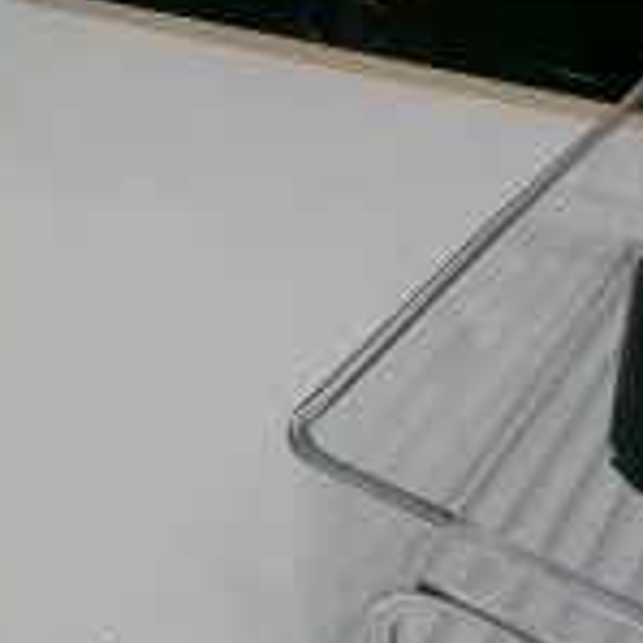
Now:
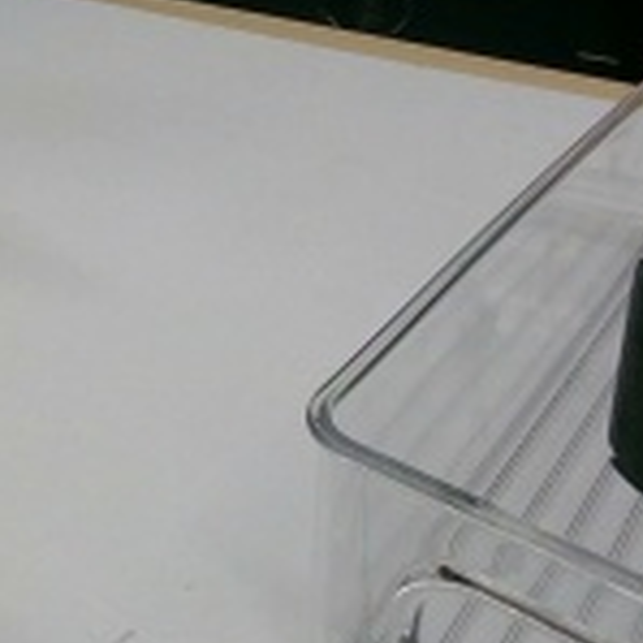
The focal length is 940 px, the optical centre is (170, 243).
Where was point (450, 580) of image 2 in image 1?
[427, 594]
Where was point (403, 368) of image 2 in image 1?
[383, 385]
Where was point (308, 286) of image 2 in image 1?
[290, 301]
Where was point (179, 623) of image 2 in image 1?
[159, 636]
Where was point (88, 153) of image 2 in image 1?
[72, 166]
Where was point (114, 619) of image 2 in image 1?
[95, 632]
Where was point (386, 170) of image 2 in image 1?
[367, 186]
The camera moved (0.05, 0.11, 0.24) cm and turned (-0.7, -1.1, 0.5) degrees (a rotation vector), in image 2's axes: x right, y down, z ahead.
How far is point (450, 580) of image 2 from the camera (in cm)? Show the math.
Same point in image 1: (427, 594)
Lens distortion: small
Without the rotation = (427, 594) rotated by (0.7, 1.1, -0.5) degrees = (448, 581)
Parallax in x = 448 - 450 = -2 px, too small to triangulate
Estimated depth ≈ 13.4 cm
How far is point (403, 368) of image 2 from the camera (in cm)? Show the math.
Same point in image 1: (383, 385)
Lens distortion: small
Without the rotation = (383, 385) rotated by (0.7, 1.1, -0.5) degrees = (403, 372)
Parallax in y = 372 - 368 = 4 px, too small to triangulate
Estimated depth ≈ 17.3 cm
